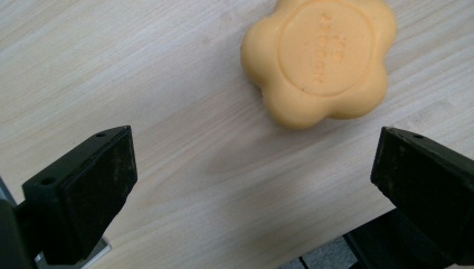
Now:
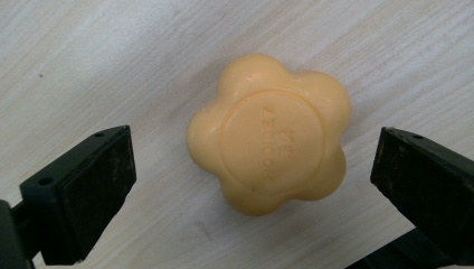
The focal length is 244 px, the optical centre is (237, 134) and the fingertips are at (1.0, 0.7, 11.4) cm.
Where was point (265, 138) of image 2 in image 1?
[320, 42]
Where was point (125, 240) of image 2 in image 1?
[149, 167]
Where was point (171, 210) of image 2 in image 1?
[202, 139]
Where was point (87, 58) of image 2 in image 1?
out of view
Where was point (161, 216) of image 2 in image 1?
[191, 145]
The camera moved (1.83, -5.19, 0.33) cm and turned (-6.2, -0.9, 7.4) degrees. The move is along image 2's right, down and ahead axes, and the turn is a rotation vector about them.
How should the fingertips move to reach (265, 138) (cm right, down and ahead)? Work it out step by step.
Match in image 1: (320, 42)
Lens distortion: small
With the camera's turn undone = (320, 42) rotated by (6.2, 0.9, -7.4) degrees = (314, -1)
Disparity in y = -1 - 138 = -139 px
Pixels from centre = -1 - 134 = -135 px
Depth = (focal length · move down - pixels from centre · move ahead) / disparity = (244 · (-5.19) - (-135) · 0.33) / (-139) = (-1266.36 - (-44.55)) / (-139) = -1221.81 / (-139) = 8.8 cm
Right of the camera = (x - centre x) · depth / focal length = (265 - 237) · 8.8 / 244 = 1.0 cm
Down from the camera = (y - centre y) · depth / focal length = (138 - 134) · 8.8 / 244 = 0.1 cm
From the fingertips = (right, down, depth) - fingertips = (1.0, 0.1, 8.8) - (1.0, 0.7, 11.4) = (0.0, -0.6, -2.6) cm
Between the fingers? maybe
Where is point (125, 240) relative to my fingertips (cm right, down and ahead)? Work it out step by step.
Match in image 1: (149, 167)
Lens distortion: small
With the camera's turn undone = (149, 167) rotated by (6.2, 0.9, -7.4) degrees = (157, 151)
Disparity in y = 151 - 240 = -89 px
Pixels from centre = 151 - 134 = 17 px
Depth = (focal length · move down - pixels from centre · move ahead) / disparity = (244 · (-5.19) - 17 · 0.33) / (-89) = (-1266.36 - 5.61) / (-89) = -1271.97 / (-89) = 14.3 cm
Right of the camera = (x - centre x) · depth / focal length = (125 - 237) · 14.3 / 244 = -6.6 cm
Down from the camera = (y - centre y) · depth / focal length = (240 - 134) · 14.3 / 244 = 6.2 cm
From the fingertips = (right, down, depth) - fingertips = (-6.6, 6.2, 14.3) - (1.0, 0.7, 11.4) = (-7.6, 5.5, 2.9) cm
Between the fingers? no
